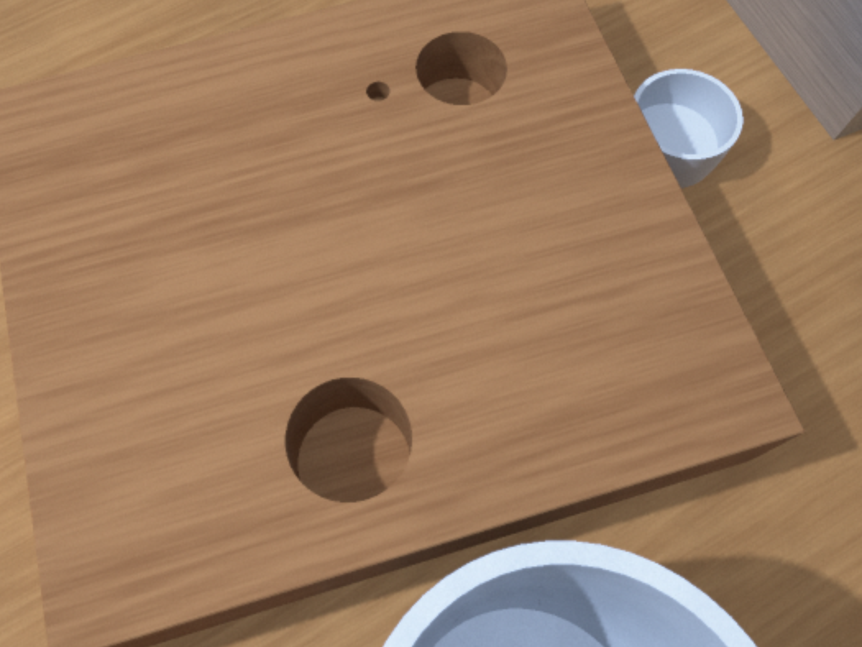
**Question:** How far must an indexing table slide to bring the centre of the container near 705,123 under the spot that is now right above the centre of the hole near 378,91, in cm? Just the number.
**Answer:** 11.2

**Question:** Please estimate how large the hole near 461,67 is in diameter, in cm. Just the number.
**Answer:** 3.2

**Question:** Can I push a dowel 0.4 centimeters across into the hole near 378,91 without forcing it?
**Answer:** yep

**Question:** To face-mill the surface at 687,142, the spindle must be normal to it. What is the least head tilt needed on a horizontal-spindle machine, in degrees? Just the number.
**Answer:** 90

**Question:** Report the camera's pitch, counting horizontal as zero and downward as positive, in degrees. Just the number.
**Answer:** 68

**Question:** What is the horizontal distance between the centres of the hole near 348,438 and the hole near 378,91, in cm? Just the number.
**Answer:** 12.2

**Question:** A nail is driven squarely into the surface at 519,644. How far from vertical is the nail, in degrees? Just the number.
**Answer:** 0

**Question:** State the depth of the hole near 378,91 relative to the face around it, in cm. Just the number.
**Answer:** 0.9

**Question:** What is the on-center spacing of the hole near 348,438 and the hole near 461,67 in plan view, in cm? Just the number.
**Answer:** 13.7

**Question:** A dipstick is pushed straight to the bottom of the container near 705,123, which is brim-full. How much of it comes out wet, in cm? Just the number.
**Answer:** 1.7

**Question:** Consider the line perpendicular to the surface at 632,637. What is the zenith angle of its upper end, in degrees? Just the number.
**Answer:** 84

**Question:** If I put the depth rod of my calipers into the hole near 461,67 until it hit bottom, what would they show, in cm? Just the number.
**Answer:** 2.6

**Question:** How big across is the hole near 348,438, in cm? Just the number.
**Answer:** 3.7

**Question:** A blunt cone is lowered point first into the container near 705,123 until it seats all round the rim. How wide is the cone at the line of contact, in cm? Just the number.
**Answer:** 3.6

